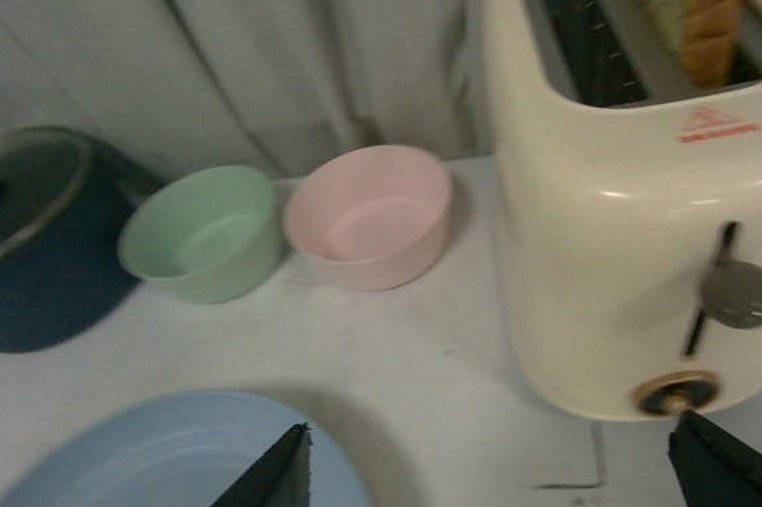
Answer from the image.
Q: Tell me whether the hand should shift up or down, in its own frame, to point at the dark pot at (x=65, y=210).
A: down
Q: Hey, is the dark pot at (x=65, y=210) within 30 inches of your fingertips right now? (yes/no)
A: yes
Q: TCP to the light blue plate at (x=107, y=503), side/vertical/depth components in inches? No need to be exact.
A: left by 7 inches; down by 7 inches; forward by 5 inches
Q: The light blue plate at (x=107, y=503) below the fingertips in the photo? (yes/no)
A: yes
